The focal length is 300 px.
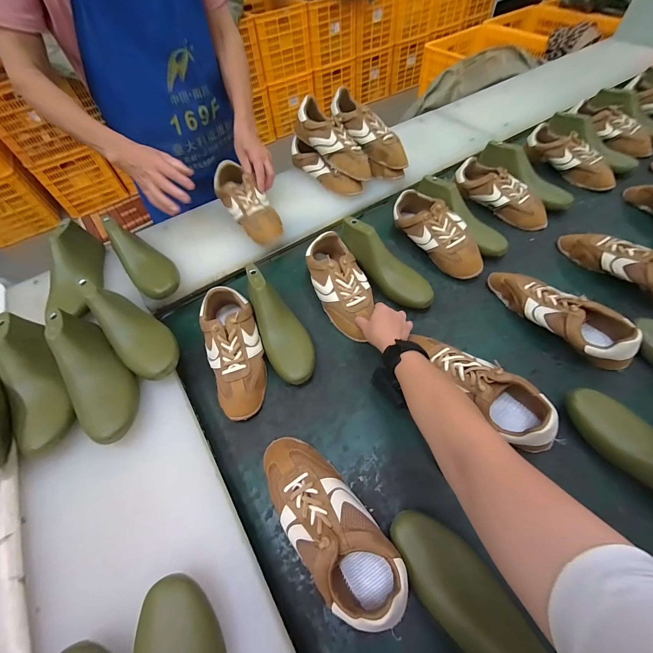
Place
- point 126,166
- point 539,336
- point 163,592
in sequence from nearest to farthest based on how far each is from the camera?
point 163,592 → point 539,336 → point 126,166

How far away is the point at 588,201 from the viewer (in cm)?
72.3

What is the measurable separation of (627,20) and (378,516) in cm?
206.3

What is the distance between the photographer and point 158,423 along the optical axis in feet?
1.487

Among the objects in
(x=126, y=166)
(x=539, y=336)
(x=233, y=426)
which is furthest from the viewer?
(x=126, y=166)

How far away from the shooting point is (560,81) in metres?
1.074

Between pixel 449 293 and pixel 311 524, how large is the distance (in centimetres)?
48.1

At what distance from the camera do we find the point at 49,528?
0.371 meters

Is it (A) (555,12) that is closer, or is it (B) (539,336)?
(B) (539,336)

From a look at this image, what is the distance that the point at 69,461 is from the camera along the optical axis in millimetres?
411

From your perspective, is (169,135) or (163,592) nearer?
(163,592)

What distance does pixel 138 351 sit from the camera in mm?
482

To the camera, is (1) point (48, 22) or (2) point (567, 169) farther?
(2) point (567, 169)

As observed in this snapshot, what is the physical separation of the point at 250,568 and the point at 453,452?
0.285 m

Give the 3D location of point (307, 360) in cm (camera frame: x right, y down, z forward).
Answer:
(-3.5, 6.1, 52.1)

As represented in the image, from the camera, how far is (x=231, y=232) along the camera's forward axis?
0.738m

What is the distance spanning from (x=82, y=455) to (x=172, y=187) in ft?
1.565

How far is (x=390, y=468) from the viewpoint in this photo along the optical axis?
0.433 m

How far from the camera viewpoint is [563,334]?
49.7cm

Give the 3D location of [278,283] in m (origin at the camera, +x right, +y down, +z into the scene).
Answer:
(-0.109, -0.095, 0.666)

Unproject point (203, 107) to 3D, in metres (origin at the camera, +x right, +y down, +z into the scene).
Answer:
(-0.291, -0.513, 0.711)

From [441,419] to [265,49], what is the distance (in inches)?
112.44

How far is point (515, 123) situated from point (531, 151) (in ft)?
0.503
